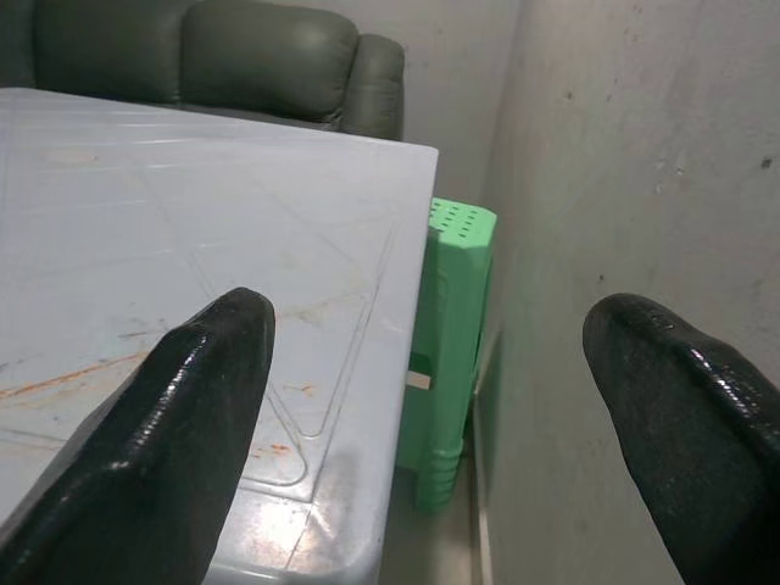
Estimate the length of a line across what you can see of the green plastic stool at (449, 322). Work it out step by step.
True size ≈ 65.5 cm
Edge pixels: (423, 511), (466, 203)
Size in the image = √((466 − 423)² + (511 − 203)²) = 311 px
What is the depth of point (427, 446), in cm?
101.8
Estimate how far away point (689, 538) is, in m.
0.072
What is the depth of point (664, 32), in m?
0.519
